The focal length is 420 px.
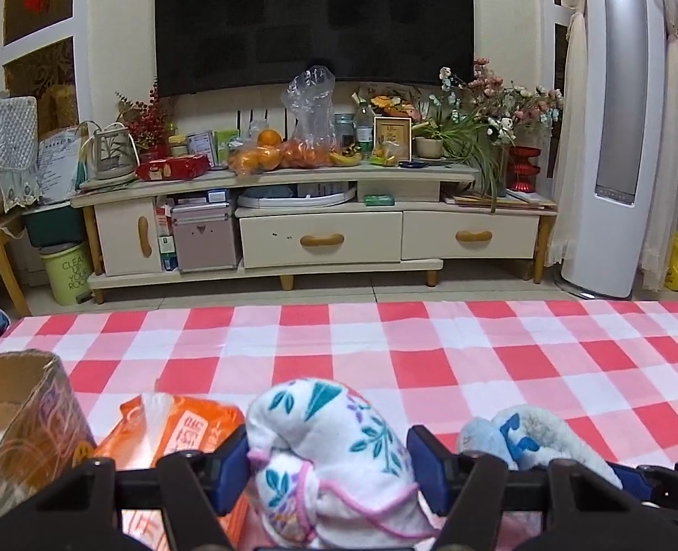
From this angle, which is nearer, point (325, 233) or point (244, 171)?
point (244, 171)

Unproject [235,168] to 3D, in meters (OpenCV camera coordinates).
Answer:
(-0.313, -0.335, 1.232)

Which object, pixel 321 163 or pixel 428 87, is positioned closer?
pixel 321 163

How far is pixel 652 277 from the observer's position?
129.0 centimetres

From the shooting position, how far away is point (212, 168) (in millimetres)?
1369

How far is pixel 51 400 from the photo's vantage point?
7.17 inches

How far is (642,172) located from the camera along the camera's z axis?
3.749 feet

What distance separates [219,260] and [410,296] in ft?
2.12

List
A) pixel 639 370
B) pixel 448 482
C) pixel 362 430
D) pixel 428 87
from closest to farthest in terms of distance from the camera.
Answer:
pixel 448 482 < pixel 362 430 < pixel 639 370 < pixel 428 87

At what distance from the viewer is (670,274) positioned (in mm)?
1458

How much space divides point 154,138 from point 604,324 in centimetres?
148.5

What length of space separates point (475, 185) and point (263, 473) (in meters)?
1.38

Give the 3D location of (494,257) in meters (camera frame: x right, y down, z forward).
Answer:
(0.553, -0.075, 1.425)

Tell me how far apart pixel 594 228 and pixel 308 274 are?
1068mm

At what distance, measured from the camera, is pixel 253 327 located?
422 mm

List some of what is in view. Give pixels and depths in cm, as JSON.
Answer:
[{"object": "cardboard box", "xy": [30, 420], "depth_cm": 15.6}, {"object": "orange wet-wipe pack", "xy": [181, 426], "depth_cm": 19.7}, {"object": "tall white air conditioner", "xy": [616, 113], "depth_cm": 113.4}, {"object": "TV cabinet", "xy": [315, 225], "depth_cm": 132.8}, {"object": "red-checked tablecloth", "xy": [448, 348], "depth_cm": 38.3}]

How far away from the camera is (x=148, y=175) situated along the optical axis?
1272 mm

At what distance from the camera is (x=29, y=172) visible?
4.024 ft
